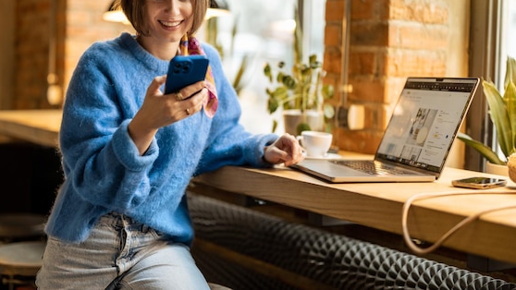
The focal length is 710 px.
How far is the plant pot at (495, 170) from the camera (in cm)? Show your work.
Opposite edges: (485, 167), (508, 171)
True size ~ 6.3 cm
Apparent size = sqrt((508 - 485)**2 + (171 - 167)**2) = 23 px
Depth = focal length * true size / apparent size = 710 * 6.3 / 23 = 194.5 cm
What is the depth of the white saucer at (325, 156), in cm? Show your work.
Opposite edges: (305, 156), (341, 156)
True size ~ 10.9 cm
Apparent size = 341 - 305 = 36 px
Depth = focal length * true size / apparent size = 710 * 10.9 / 36 = 215.0 cm
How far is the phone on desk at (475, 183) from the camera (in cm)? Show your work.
Opposite edges: (451, 182), (506, 182)
True size ~ 12.4 cm
Apparent size = 506 - 451 = 55 px
Depth = focal length * true size / apparent size = 710 * 12.4 / 55 = 160.1 cm
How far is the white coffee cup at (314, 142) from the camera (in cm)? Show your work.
Opposite edges: (297, 138), (332, 138)
True size ~ 10.5 cm
Apparent size = 332 - 297 = 35 px
Depth = focal length * true size / apparent size = 710 * 10.5 / 35 = 213.0 cm
